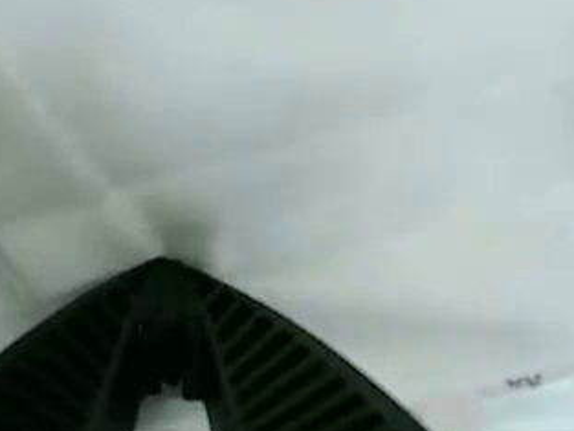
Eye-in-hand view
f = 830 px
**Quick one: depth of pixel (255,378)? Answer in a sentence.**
The distance from the camera to pixel (255,378) is 5.0 in.

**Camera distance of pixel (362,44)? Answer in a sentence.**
Measured from the camera, pixel (362,44) is 4.5 in away.

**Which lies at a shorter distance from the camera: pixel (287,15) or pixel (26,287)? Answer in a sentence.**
Looking at pixel (287,15) and pixel (26,287), the camera sits closer to pixel (287,15).

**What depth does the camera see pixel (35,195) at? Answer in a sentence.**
Pixel (35,195) is at a depth of 5.8 in.

